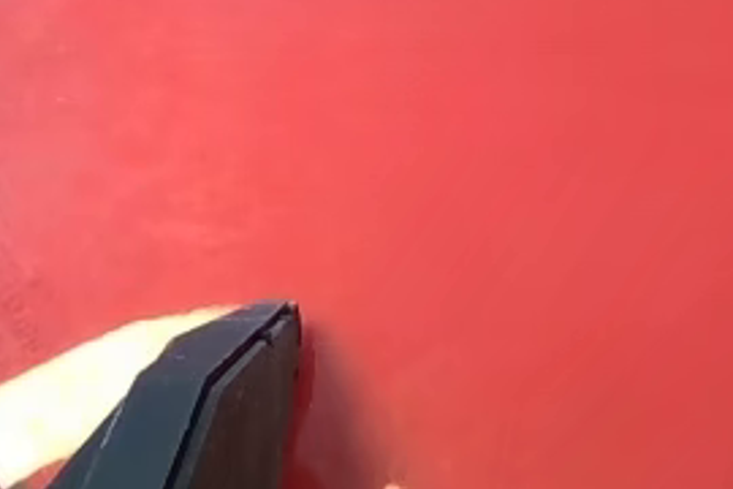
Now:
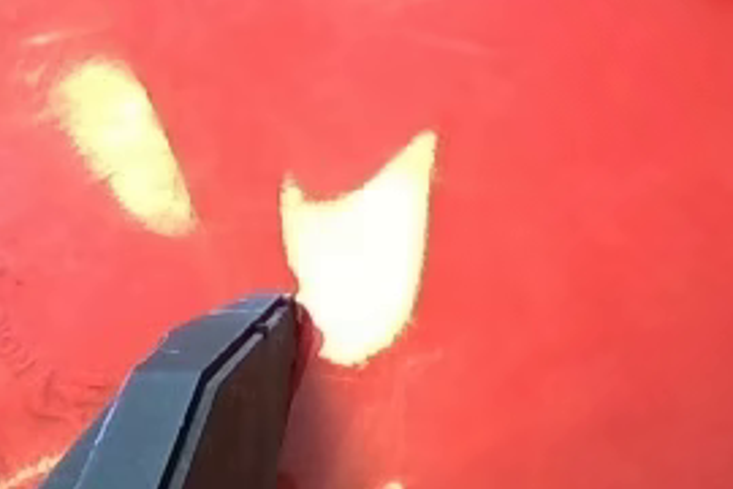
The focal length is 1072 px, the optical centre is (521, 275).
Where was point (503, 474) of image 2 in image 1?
[500, 473]
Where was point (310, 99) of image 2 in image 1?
[329, 115]
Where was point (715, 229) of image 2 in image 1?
[725, 227]
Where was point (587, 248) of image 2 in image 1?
[593, 249]
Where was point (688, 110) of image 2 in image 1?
[700, 109]
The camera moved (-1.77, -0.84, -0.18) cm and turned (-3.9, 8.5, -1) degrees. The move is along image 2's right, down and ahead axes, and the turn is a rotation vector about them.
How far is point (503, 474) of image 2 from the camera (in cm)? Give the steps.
In image 1: (500, 473)
Lens distortion: small
With the camera's turn undone = (500, 473) rotated by (3.9, -8.5, 1) degrees = (337, 399)
Parallax in x = 337 - 503 = -166 px
Pixels from centre = 337 - 521 = -184 px
Depth = (focal length × move right - pixels from centre × move ahead) / parallax = (1072 × (-1.77) - (-184) × (-0.18)) / (-166) = (-1897.44 - 33.12) / (-166) = -1930.56 / (-166) = 11.6 cm
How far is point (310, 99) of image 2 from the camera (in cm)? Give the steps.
In image 1: (329, 115)
Lens distortion: small
With the camera's turn undone = (329, 115) rotated by (3.9, -8.5, 1) degrees = (159, 27)
Parallax in x = 159 - 310 = -151 px
Pixels from centre = 159 - 521 = -362 px
Depth = (focal length × move right - pixels from centre × move ahead) / parallax = (1072 × (-1.77) - (-362) × (-0.18)) / (-151) = (-1897.44 - 65.16) / (-151) = -1962.6 / (-151) = 13.0 cm
